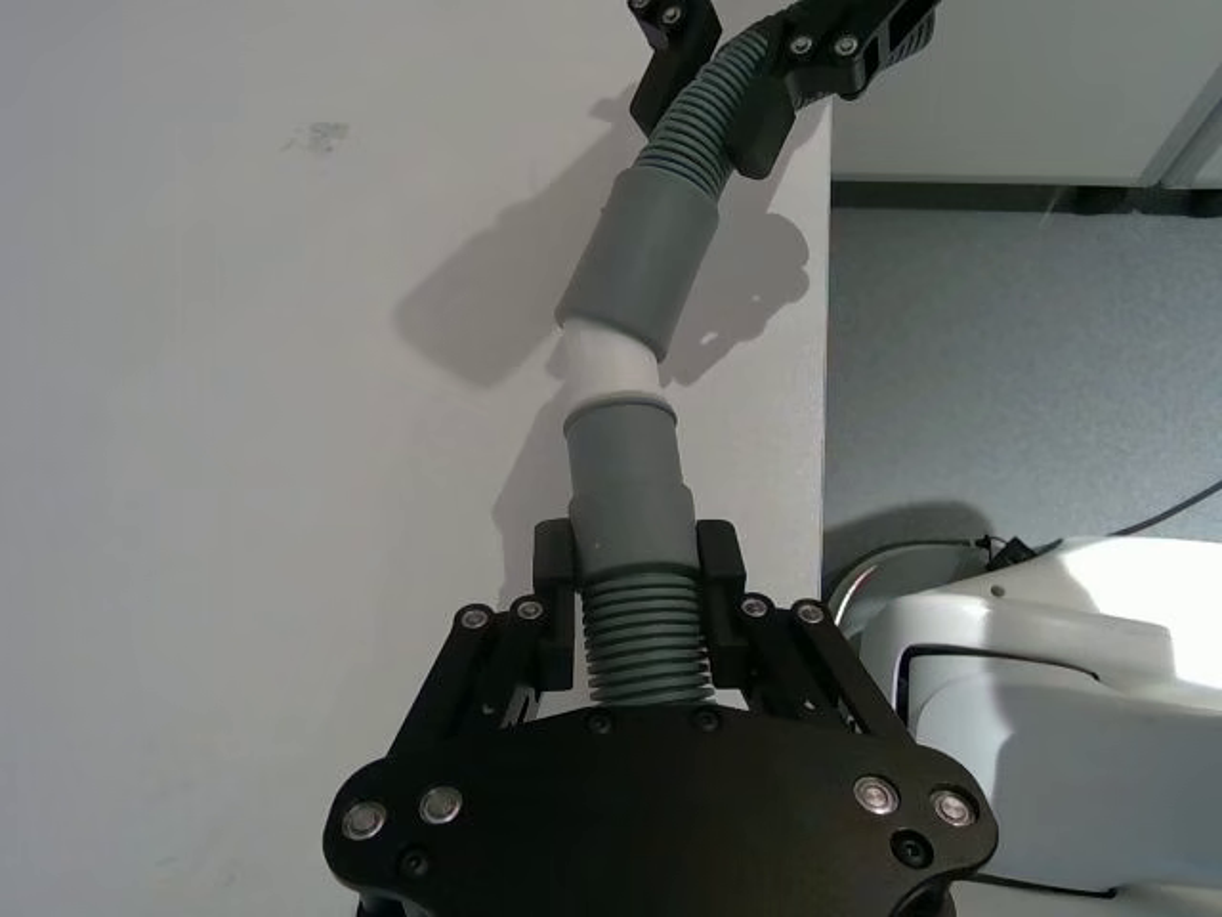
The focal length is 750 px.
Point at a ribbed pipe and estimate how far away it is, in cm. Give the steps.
Location: (642, 616)
Edges: (587, 645), (699, 634)
Span in pixels = √((699 - 587)² + (645 - 634)²) = 113 px
Real span ≈ 2.2 cm
Distance = focal length × real span / span in pixels = 750 × 2.2 / 113 = 14.6 cm
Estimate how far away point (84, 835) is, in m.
0.19
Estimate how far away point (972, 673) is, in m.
0.46
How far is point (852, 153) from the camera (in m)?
1.15
